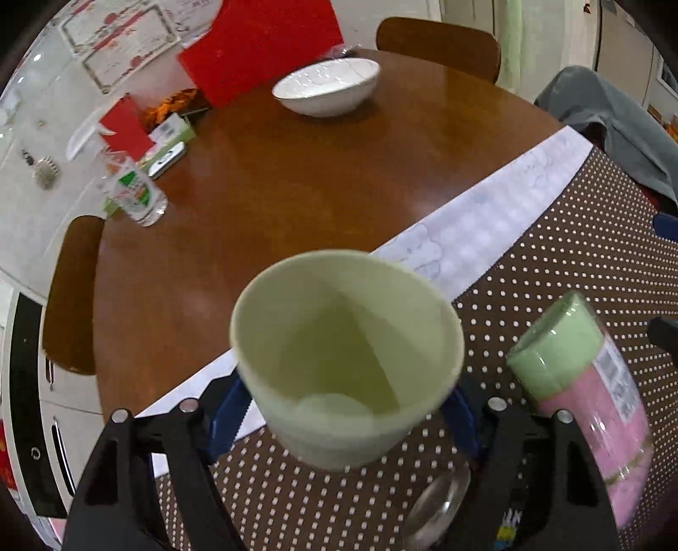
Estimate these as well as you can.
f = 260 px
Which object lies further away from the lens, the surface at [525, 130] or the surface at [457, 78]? the surface at [457, 78]
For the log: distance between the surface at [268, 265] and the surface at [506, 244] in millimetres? 216 mm
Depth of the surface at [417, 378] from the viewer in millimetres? 108 mm
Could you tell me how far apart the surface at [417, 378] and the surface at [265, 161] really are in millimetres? 325 mm
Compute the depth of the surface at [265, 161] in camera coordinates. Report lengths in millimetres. 315 mm
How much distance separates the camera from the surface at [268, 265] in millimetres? 237 mm
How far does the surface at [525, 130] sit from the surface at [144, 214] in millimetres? 575 mm
